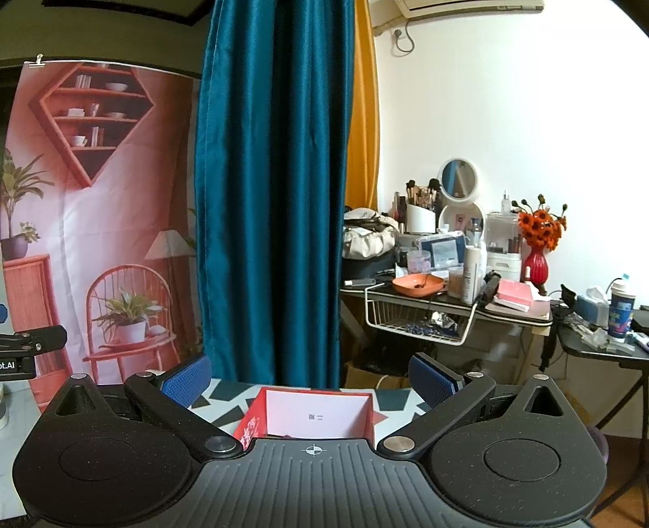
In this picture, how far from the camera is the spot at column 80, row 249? Around 0.880 m.
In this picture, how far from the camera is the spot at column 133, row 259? Around 1.082 m.
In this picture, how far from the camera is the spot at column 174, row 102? Around 1.077 m.
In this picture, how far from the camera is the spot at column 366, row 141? Around 1.310 m.
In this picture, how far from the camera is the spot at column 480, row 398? Around 0.068 m.
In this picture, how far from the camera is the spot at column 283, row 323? Around 0.830 m.
